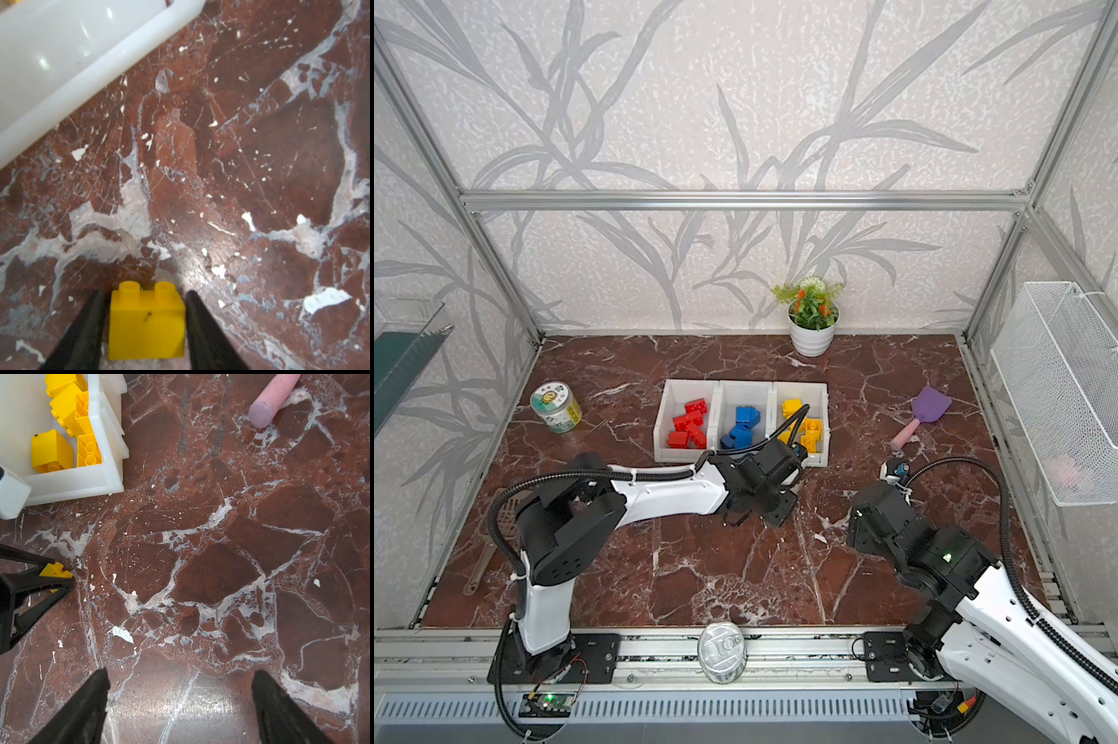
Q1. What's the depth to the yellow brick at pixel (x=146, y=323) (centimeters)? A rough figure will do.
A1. 8 cm.

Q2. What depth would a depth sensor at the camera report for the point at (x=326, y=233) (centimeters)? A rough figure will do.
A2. 13 cm.

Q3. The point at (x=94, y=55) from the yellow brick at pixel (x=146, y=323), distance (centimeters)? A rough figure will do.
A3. 9 cm.

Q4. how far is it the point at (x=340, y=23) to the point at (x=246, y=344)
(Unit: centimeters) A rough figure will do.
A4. 17 cm.

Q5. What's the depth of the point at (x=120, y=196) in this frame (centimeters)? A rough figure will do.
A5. 10 cm.

